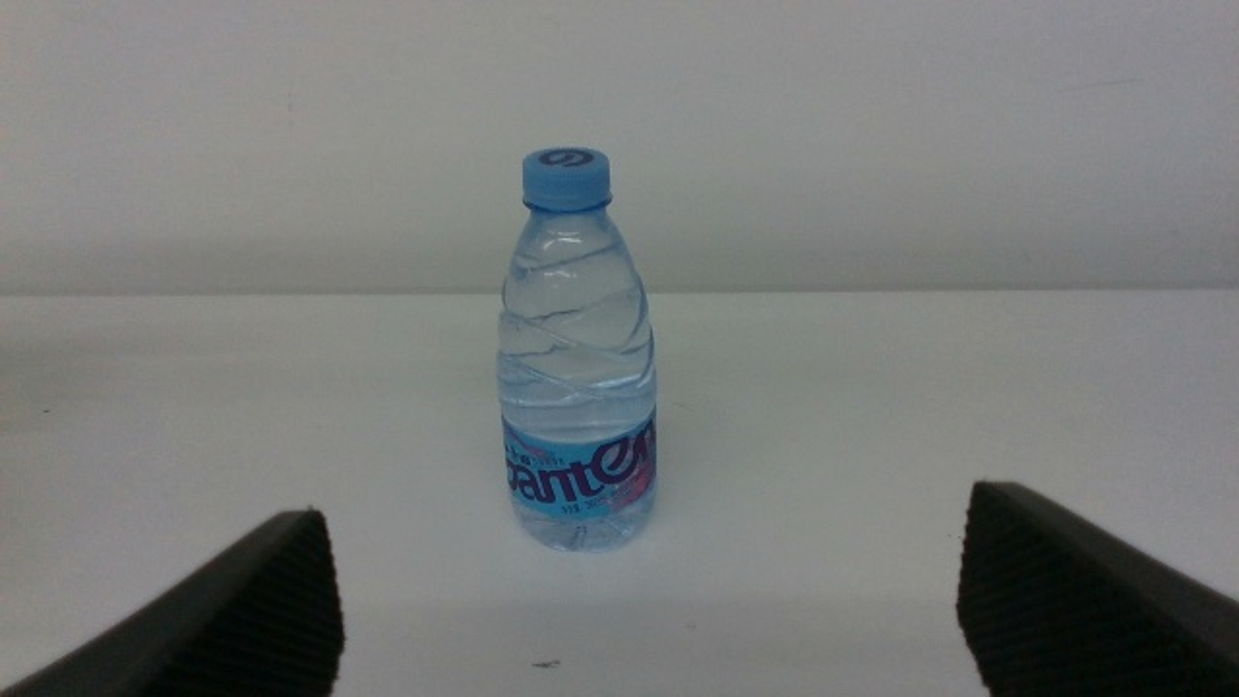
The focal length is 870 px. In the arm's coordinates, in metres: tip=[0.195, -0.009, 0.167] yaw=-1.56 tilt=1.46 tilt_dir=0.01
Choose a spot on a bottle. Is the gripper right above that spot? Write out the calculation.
Bottle: at (577, 384)
Spot straight below the gripper: below the picture
Offset right in the picture ≈ -0.020 m
Offset up in the picture ≈ 0.188 m
Picture right, in the arm's axes = (cos(yaw), sin(yaw)) = (cos(-1.56), sin(-1.56)) = (0.011, -1.000)
Picture up, in the arm's axes = (-sin(yaw), cos(yaw)) = (1.000, 0.011)
Move = offset right * picture right + offset up * picture up = -0.020 * (0.011, -1.000) + 0.188 * (1.000, 0.011) = (0.188, 0.022) m
New position = tip + move = (0.195, -0.009) + (0.188, 0.022) = (0.383, 0.013) m
Length of the move = sqrt(0.188^2 + 0.022^2) = 0.189 m
Lined up (within 0.02 m)? 0.189 >= 0.02, so no
